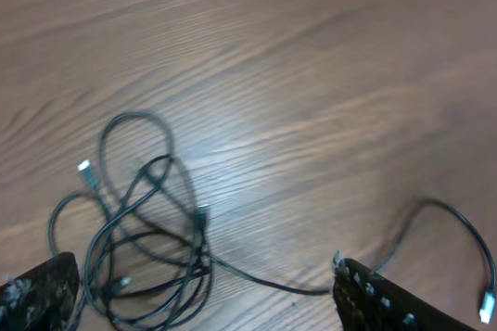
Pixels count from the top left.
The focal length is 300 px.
Compute the lateral displacement of the small plug at pixel (486, 311) from the center of the fingertips. No need to be exact. Answer in a sentence.
With respect to the gripper tips, the lateral displacement of the small plug at pixel (486, 311) is 13 inches to the right.
How far in front of the tool tip does the small plug at pixel (486, 311) sit along the gripper's pointing direction, ignoring sideways offset? No need to be exact. Answer in a sentence.
The remaining forward travel before the fingers are even with the small plug at pixel (486, 311) is 7 inches.
